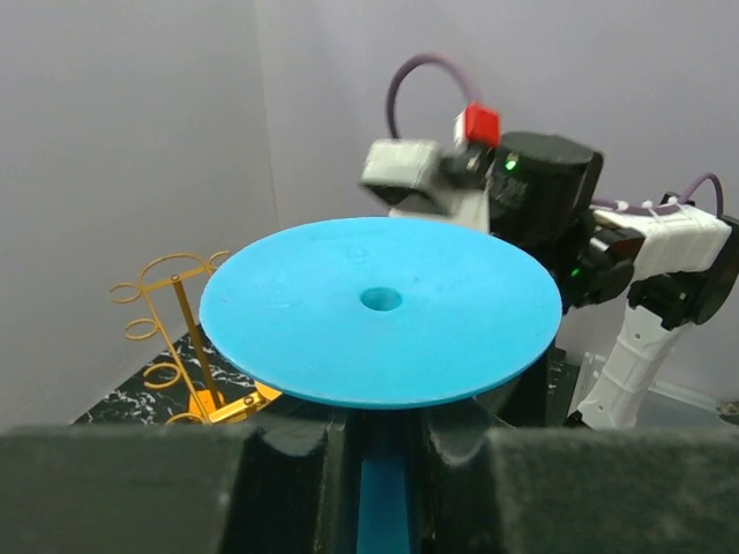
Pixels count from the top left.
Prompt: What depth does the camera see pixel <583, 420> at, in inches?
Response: 26.5 inches

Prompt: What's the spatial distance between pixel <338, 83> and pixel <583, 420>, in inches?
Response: 27.6 inches

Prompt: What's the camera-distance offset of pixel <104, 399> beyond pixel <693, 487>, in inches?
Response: 33.5 inches

